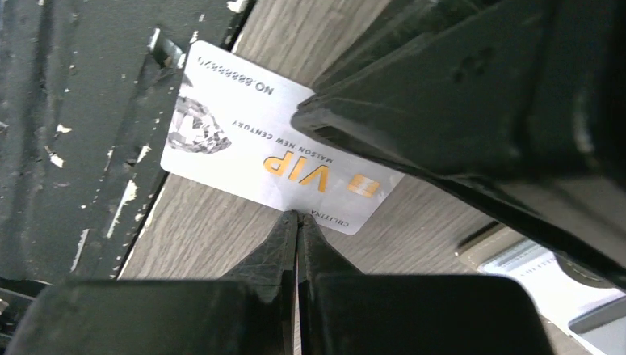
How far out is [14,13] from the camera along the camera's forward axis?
0.320 feet

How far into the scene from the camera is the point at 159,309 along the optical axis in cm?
3.2

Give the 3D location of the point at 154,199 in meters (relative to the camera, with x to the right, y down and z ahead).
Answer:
(-0.067, 0.009, 0.145)

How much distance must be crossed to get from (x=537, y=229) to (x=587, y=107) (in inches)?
2.45

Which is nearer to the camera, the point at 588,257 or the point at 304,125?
the point at 588,257

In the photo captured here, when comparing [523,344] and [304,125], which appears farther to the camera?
[304,125]

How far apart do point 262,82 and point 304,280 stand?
64mm

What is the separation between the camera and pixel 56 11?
0.321ft

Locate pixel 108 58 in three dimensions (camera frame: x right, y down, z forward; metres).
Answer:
(-0.064, -0.037, 0.106)

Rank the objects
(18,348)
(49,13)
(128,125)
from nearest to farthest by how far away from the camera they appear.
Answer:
(18,348) → (49,13) → (128,125)

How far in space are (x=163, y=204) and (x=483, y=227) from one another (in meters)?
0.136

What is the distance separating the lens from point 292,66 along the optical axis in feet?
0.355

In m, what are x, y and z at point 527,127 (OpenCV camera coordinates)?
(0.019, -0.004, 0.031)

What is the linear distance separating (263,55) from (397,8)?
45mm

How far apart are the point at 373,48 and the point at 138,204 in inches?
4.59

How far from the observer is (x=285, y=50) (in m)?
0.105

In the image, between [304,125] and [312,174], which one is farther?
[312,174]

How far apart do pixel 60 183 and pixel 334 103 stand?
4.87 inches

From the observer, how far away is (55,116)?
12.0 centimetres

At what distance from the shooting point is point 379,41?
80 mm

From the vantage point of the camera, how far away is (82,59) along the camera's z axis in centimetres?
10.7

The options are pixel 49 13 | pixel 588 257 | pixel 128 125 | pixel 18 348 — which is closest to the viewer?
pixel 18 348

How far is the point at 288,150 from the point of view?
0.418 feet
